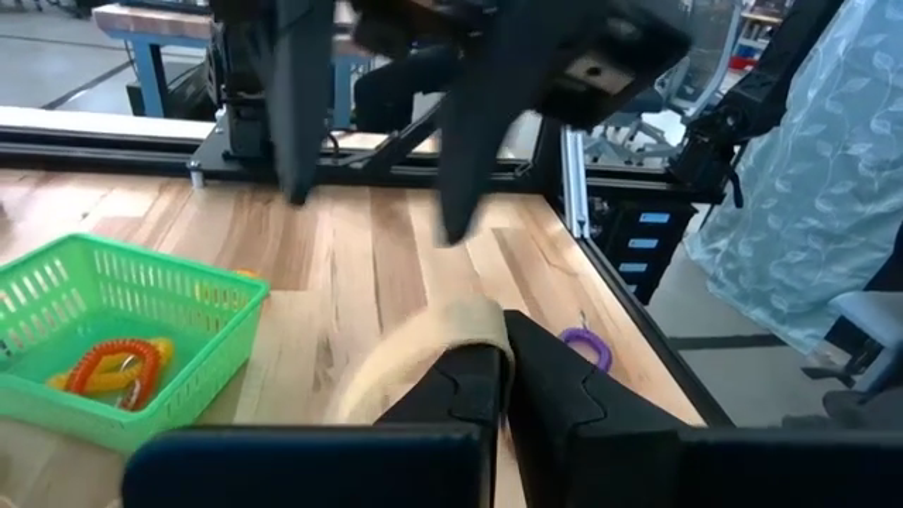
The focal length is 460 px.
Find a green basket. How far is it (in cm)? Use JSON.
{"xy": [92, 289], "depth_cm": 32.2}
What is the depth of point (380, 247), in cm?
45.6
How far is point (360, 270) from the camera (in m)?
0.420
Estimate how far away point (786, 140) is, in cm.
178.5
